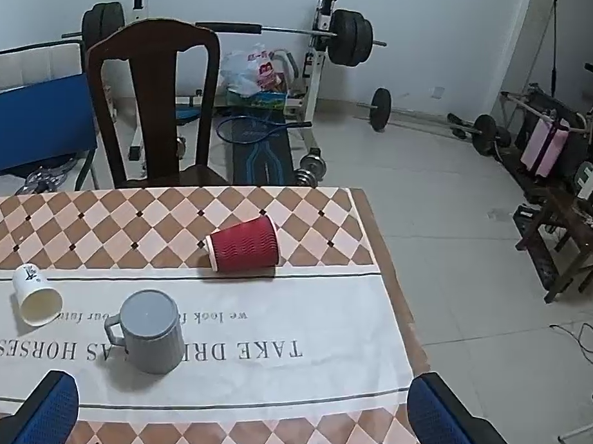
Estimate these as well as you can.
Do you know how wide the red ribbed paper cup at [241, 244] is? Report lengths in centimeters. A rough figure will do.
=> Just about 7 cm.
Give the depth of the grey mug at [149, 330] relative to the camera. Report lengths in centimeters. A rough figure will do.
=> 48 cm, roughly.
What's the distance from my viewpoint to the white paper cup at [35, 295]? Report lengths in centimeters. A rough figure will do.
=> Close to 55 cm.
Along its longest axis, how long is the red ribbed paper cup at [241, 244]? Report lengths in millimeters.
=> Roughly 110 mm.
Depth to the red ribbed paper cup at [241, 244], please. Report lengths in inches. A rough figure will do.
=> The camera is 25 in from the red ribbed paper cup at [241, 244].
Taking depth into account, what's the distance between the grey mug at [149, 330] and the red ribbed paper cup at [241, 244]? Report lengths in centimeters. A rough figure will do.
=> About 22 cm, straight-line.
